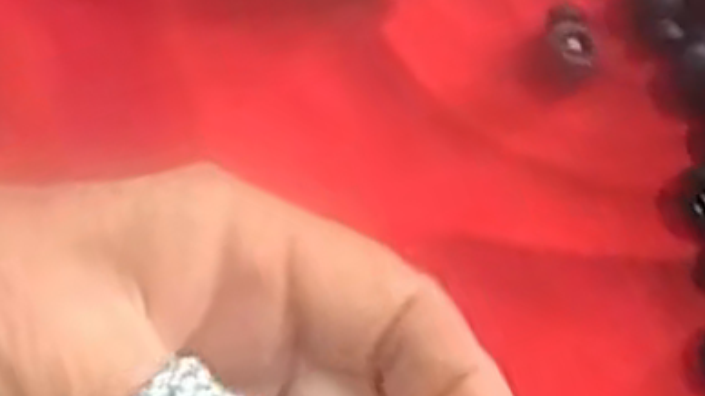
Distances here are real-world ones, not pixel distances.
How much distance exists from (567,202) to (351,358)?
0.072m

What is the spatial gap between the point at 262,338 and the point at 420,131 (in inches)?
3.07

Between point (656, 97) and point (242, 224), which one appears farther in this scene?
point (656, 97)

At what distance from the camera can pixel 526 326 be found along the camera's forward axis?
28.1cm

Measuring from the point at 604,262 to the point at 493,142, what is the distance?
0.121 ft

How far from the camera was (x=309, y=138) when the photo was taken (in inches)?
11.75

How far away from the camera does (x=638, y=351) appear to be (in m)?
0.275

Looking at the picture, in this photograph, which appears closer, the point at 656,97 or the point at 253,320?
the point at 253,320

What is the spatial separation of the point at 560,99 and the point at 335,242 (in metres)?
0.081

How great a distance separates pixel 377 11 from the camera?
0.985 feet

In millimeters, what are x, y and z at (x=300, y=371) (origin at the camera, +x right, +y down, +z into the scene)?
(-9, 31, 240)

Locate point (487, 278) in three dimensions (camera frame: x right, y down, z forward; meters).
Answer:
(0.030, 0.018, 0.285)

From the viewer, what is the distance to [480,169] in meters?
0.290

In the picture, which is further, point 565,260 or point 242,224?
point 565,260

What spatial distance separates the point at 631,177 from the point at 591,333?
0.117 feet

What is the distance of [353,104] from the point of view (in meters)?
0.298

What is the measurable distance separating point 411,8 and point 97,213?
103 millimetres

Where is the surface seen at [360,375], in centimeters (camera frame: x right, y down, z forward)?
(0.2, 3.2, 24.1)

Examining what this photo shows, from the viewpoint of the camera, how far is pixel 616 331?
0.908 ft

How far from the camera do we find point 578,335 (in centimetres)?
27.8

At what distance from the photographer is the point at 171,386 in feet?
0.679
